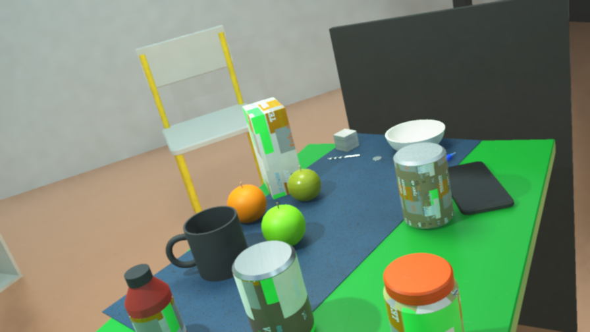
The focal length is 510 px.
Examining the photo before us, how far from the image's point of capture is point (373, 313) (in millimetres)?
606

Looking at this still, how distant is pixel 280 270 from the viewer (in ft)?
1.770

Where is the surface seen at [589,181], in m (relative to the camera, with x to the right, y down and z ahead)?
(1.162, 0.061, 1.997)

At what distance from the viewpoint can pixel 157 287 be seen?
59.4cm

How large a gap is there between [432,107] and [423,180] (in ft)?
1.948

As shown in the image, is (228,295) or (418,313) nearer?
(418,313)

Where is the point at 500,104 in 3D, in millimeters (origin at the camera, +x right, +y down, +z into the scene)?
(475, -142, 1169)

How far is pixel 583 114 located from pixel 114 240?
244.4cm

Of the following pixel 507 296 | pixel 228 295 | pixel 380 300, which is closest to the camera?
pixel 507 296

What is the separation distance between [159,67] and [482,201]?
1.910 meters

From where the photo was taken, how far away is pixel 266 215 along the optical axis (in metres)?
0.773

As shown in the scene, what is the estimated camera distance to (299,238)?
769 mm

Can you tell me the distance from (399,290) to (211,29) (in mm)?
2125

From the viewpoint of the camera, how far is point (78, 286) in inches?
85.95

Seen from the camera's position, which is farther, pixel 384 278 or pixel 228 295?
pixel 228 295

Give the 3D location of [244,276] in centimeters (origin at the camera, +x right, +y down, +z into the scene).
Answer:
(-5.4, 11.8, 54.3)

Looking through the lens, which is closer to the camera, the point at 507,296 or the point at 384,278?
the point at 384,278

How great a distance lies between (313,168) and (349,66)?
0.391 m

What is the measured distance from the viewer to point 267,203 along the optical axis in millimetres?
947

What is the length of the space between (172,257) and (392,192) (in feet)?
1.249

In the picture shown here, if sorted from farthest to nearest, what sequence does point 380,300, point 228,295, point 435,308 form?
point 228,295, point 380,300, point 435,308

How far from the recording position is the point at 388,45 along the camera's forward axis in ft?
4.059

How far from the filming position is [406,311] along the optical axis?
46.1 centimetres
